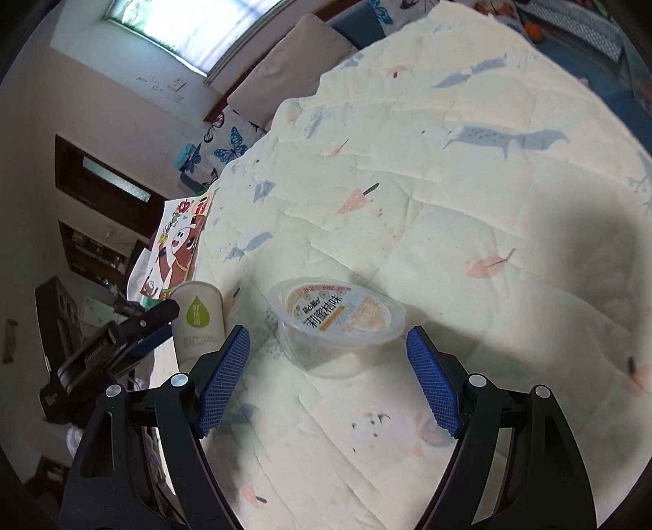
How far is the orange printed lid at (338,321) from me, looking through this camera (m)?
0.113 m.
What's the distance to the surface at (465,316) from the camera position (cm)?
10.9 cm.
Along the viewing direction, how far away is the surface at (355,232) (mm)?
181 mm.
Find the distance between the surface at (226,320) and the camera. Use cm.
26.0 cm.
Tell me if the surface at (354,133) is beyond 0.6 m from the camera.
No.
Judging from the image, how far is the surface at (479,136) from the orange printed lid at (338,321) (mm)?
155 mm.
